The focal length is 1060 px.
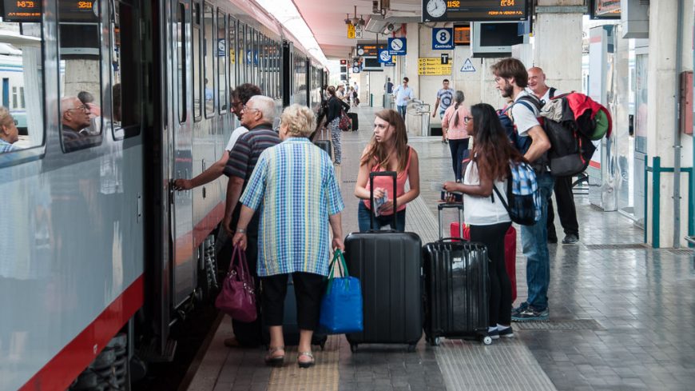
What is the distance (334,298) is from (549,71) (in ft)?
31.0

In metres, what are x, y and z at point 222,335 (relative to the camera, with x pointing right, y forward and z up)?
(-0.96, 8.12, -1.07)

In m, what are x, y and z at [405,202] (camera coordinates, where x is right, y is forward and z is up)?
(0.43, 7.87, -0.05)

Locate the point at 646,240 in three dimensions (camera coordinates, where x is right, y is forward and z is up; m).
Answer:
(3.38, 12.00, -0.51)

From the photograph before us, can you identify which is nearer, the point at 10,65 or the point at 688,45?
the point at 10,65

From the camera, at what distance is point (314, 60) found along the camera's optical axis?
43.6 metres

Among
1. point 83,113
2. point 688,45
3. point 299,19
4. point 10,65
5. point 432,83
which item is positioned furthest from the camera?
point 299,19

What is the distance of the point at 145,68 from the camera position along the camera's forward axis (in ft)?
20.9

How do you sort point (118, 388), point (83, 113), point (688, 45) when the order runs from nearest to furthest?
1. point (83, 113)
2. point (118, 388)
3. point (688, 45)

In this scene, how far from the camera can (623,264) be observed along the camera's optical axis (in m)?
10.9

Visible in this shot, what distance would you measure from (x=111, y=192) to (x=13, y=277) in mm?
1751

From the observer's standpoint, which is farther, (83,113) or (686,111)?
(686,111)

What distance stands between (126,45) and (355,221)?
838 centimetres

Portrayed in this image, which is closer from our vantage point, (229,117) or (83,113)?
(83,113)

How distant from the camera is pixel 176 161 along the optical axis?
7238 mm

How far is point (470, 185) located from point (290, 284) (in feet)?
4.67

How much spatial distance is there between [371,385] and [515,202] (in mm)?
1698

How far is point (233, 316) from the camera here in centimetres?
697

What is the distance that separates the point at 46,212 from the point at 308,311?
313 cm

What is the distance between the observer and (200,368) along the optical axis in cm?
711

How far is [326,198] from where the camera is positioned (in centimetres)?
675

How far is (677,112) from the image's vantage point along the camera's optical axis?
11.6 m

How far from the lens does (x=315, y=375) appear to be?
681 centimetres
